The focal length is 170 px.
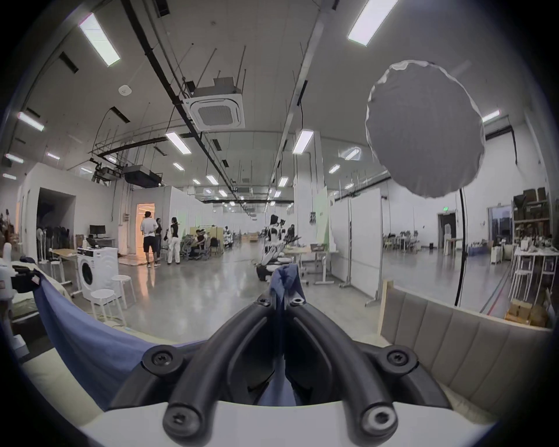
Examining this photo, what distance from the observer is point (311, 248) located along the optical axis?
11.916ft

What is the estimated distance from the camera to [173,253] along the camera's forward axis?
524.9 centimetres

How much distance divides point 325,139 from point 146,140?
22.965 ft

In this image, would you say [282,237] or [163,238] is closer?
[282,237]

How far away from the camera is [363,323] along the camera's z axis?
1.682 metres

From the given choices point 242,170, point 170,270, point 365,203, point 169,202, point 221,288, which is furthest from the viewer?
point 242,170

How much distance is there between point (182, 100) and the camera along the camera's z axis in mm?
1990

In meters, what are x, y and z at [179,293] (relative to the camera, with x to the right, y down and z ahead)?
(-1.904, 1.336, 2.616)

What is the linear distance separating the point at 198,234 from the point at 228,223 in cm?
171.7

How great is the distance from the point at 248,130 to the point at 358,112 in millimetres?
4368

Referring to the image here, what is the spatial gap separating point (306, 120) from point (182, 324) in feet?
22.368

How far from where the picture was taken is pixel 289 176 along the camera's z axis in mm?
7654

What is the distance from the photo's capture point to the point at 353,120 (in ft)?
16.603

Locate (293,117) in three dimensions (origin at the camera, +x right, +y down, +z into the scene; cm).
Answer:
(54.0, -392.1, 526.9)

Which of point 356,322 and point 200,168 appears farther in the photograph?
point 200,168

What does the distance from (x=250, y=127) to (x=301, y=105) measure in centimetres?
232.9

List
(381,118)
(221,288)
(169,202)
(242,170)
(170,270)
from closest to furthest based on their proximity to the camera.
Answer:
(381,118), (221,288), (170,270), (169,202), (242,170)

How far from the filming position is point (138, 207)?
18.997 ft

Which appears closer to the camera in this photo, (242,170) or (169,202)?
(169,202)

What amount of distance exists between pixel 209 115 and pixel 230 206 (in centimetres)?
565.0

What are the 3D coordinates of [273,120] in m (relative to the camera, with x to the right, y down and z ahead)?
(-0.216, -3.917, 5.530)

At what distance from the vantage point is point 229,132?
5998mm

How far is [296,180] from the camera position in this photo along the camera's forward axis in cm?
637.4
